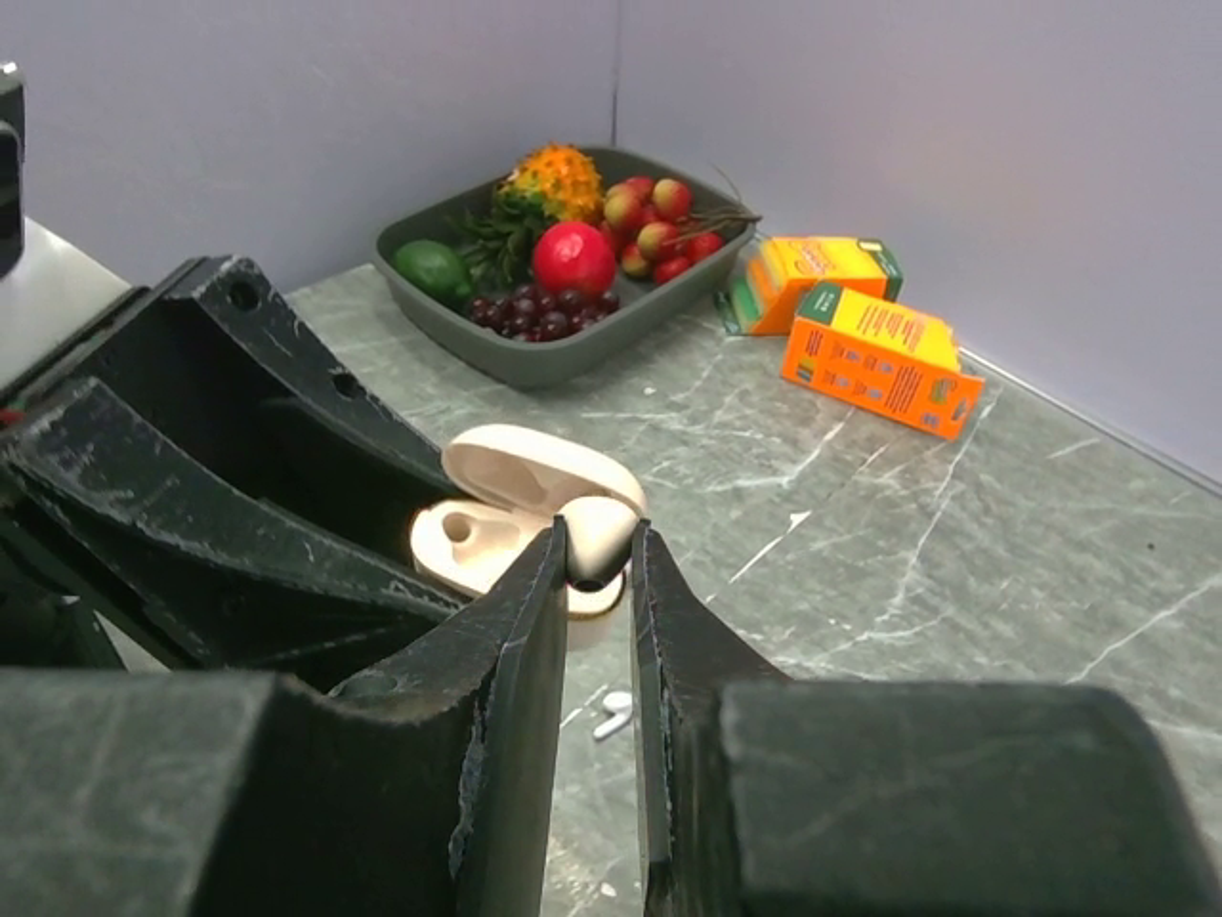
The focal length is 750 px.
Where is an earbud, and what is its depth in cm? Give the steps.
Location: (600, 524)
Endpoints: (598, 497), (598, 585)
Size in the image = 585 - 497 = 88 px
Actual size ≈ 1.7 cm
Depth = focal length * actual size / size in the image = 750 * 1.7 / 88 = 14.5 cm
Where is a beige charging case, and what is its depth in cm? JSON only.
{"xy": [524, 476], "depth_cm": 18.3}
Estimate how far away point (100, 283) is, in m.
0.177
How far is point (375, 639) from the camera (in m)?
0.182
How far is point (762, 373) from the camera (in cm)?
69.4
